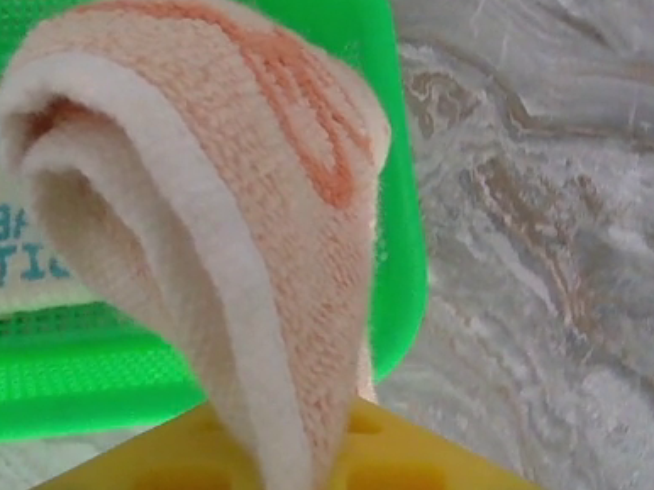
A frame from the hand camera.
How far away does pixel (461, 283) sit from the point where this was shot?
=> About 18.2 inches from the camera.
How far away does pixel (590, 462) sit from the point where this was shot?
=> About 18.3 inches from the camera.
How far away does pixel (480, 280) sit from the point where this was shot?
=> About 18.3 inches from the camera.
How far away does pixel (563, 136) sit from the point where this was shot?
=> About 19.2 inches from the camera.
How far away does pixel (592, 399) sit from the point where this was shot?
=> About 18.5 inches from the camera.
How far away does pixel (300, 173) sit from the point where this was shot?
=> About 2.7 inches from the camera.
